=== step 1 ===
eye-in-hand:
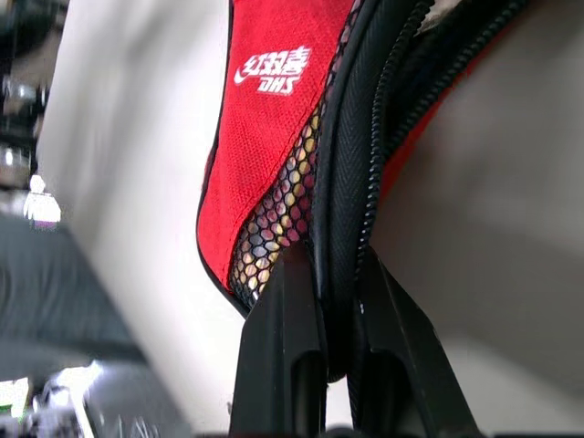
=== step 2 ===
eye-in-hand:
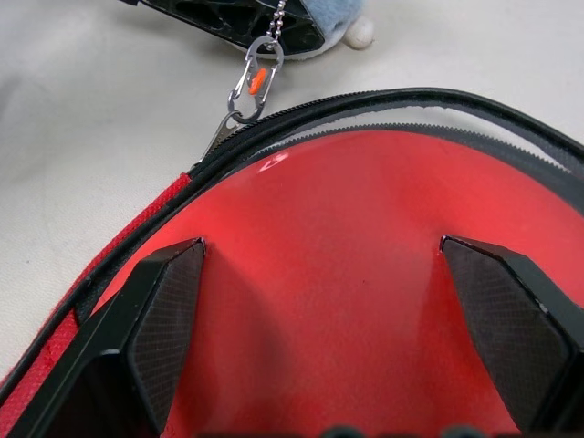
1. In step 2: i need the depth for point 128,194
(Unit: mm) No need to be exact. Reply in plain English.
Roughly 134 millimetres from the viewpoint.
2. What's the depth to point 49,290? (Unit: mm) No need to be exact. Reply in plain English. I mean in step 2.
Depth: 119 millimetres.
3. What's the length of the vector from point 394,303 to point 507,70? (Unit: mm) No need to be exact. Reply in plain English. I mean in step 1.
Around 72 millimetres.
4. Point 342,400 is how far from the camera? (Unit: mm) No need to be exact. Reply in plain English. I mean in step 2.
It's about 88 millimetres away.
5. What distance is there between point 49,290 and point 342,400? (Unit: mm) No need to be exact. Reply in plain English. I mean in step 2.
100 millimetres or so.
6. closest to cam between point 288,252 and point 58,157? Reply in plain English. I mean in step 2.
point 288,252
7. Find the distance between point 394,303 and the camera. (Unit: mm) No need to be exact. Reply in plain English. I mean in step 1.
That's 67 millimetres.
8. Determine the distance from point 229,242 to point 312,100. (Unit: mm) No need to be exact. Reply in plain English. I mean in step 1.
roughly 53 millimetres
